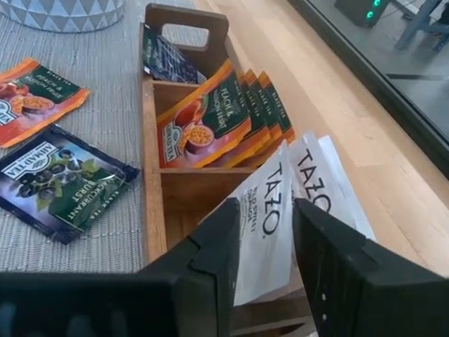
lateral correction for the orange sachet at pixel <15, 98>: Left.
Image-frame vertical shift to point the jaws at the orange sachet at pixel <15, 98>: Up.
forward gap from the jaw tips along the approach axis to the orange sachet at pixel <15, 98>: 0.128 m.
